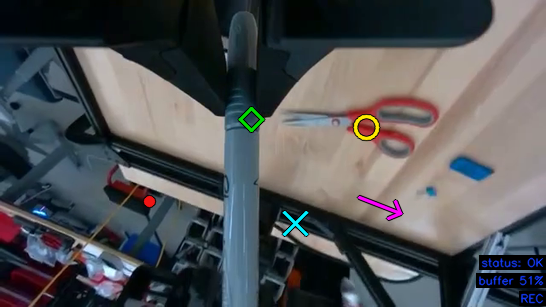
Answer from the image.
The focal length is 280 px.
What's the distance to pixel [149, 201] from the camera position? 2283 mm.
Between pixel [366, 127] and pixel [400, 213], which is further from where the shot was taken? Pixel [400, 213].
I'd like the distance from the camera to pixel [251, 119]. 97 mm.
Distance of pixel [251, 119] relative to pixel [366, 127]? 288 mm.
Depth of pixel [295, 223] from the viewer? 560 mm.
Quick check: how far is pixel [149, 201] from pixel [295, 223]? 2041 mm.
